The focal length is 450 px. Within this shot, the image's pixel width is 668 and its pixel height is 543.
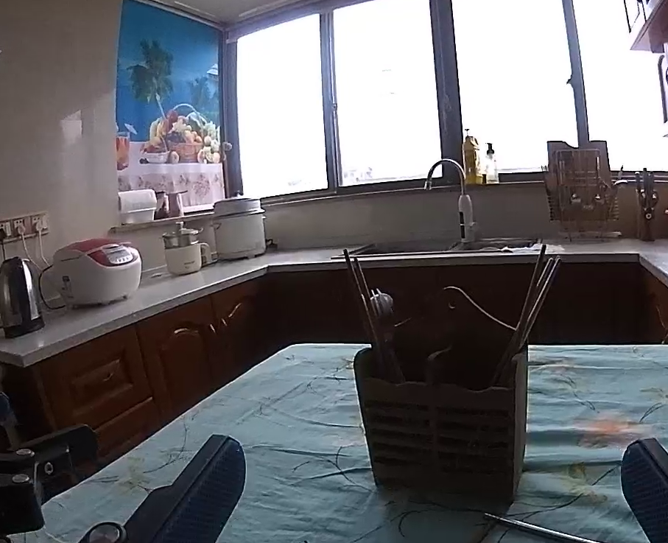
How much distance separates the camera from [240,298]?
1.700 metres

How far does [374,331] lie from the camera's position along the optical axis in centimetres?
43.2

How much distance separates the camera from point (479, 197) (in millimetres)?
1965

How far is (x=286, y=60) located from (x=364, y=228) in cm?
114.3

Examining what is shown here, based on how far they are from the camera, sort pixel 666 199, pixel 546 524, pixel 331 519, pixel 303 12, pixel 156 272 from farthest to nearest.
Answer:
pixel 303 12
pixel 156 272
pixel 666 199
pixel 331 519
pixel 546 524

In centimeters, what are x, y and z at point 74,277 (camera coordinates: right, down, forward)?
(-88.7, 0.2, 135.2)

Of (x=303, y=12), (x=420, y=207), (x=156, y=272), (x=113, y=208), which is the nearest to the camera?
(x=113, y=208)

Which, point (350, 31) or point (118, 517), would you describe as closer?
point (118, 517)

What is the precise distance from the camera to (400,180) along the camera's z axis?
2284mm

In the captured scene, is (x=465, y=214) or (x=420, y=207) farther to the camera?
(x=420, y=207)

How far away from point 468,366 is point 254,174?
8.060ft

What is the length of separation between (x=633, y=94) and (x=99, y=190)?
2.433 metres

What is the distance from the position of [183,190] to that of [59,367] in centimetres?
151.5

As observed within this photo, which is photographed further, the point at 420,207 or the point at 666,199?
the point at 420,207

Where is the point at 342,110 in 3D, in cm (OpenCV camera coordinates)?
(2.1, -87.8, 238.9)

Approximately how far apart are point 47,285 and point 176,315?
56.5 cm

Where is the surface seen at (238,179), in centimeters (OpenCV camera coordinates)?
(-59.6, -55.8, 269.9)

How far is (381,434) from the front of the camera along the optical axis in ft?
1.305

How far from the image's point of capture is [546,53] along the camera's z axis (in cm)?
186.3

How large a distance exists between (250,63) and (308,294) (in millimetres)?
1638

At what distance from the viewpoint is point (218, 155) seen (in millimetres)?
2606

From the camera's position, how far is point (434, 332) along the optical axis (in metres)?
0.417

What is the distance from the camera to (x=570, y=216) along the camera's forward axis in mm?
1624
